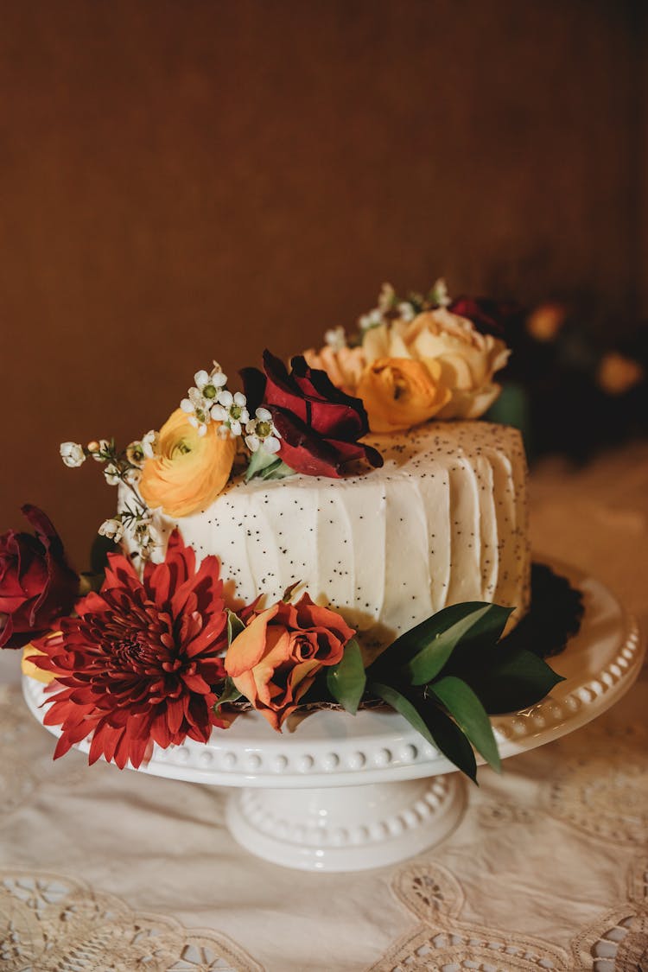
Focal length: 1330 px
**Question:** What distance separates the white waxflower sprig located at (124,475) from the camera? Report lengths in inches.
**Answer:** around 24.2 in

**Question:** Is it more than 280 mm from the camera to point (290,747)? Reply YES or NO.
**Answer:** YES

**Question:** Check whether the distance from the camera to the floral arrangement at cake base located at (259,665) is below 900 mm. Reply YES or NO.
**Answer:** YES

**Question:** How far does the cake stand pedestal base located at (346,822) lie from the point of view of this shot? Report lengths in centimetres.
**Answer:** around 64.9 cm

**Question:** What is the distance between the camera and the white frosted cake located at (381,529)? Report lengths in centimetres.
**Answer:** around 60.0 cm

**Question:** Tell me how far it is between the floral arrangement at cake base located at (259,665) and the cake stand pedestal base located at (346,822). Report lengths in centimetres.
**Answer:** around 13.5 cm

